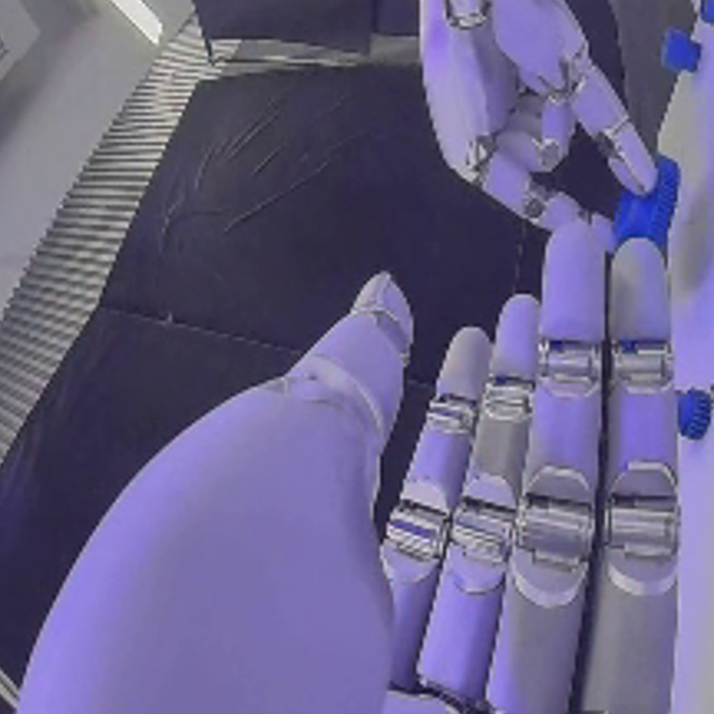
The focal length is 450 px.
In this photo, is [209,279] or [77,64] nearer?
[209,279]

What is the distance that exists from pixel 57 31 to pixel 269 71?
159.4cm

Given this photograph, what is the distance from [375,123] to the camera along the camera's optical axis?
1.10m

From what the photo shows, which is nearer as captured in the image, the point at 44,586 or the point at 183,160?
the point at 44,586

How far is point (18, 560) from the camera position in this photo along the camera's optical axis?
32.16 inches

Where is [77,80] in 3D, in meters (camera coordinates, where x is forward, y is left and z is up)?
(1.775, 1.305, 1.106)

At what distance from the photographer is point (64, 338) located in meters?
1.21

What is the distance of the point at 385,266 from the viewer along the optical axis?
3.044 ft

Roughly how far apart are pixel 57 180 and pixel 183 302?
110.2cm

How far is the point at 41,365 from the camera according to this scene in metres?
1.21

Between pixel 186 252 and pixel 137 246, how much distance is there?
0.637ft

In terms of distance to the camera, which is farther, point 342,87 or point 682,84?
point 342,87

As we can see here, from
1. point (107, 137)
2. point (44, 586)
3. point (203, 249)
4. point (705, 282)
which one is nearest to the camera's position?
point (705, 282)

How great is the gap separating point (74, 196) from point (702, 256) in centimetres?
187.5

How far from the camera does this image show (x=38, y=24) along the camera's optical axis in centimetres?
179.0

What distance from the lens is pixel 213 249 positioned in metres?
1.07

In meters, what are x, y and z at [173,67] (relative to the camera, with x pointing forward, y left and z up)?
(1.654, 0.739, 0.986)

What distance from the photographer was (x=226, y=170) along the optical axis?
3.827 feet

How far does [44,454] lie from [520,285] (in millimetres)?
1143

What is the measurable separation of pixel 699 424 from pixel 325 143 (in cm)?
107.0

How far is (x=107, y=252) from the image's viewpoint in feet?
4.28

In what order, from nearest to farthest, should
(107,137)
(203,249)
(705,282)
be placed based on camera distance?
1. (705,282)
2. (203,249)
3. (107,137)

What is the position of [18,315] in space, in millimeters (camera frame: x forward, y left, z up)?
(1338, 1214, 155)
